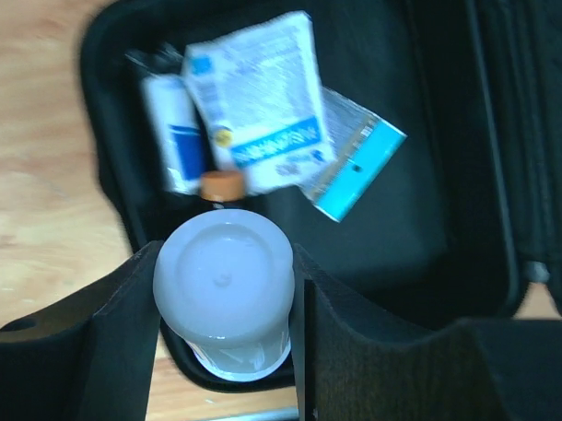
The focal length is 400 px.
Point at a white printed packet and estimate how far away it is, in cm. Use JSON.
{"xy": [251, 78], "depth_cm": 26.0}
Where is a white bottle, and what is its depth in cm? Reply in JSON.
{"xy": [224, 274], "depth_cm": 11.8}
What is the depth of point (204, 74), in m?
0.271
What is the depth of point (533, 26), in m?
0.197
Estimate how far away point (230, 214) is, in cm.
13.0
